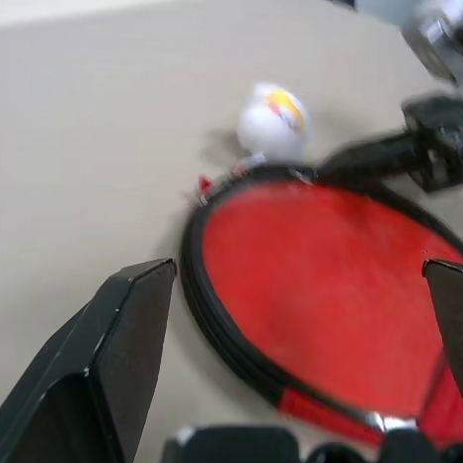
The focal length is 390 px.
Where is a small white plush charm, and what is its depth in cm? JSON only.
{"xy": [272, 128], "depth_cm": 27.1}
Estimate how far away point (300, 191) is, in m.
0.26
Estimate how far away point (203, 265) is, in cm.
19.3
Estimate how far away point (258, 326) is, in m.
0.18
